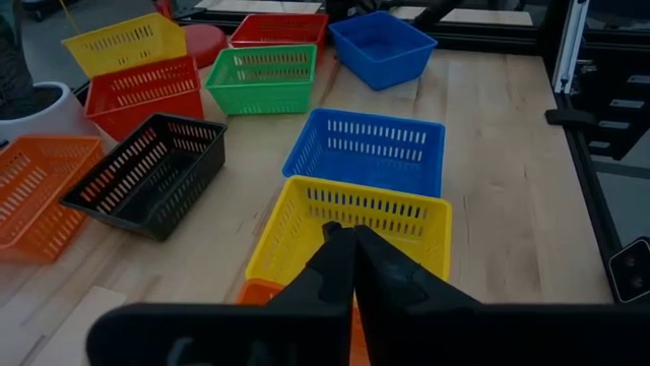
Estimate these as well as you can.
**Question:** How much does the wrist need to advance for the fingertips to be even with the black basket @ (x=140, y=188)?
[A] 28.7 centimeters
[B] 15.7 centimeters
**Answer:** A

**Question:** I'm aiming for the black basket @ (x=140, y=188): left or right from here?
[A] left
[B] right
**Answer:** A

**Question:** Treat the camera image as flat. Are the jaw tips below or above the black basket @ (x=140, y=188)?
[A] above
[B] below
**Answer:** B

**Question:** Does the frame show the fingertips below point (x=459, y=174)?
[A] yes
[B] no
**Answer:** A

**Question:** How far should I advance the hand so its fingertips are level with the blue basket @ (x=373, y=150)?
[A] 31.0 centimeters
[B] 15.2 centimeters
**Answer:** A

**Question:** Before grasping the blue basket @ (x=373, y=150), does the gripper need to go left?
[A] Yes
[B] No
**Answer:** B

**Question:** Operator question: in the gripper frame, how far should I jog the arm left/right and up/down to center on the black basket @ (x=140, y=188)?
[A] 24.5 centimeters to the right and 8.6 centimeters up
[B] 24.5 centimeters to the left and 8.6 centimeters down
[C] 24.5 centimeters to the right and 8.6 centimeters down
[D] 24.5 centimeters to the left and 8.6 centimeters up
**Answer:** B

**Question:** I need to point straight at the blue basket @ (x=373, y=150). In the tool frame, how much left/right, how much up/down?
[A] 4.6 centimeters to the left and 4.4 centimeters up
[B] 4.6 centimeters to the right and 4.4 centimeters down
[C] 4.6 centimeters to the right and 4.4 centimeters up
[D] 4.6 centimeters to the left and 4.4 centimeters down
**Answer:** B

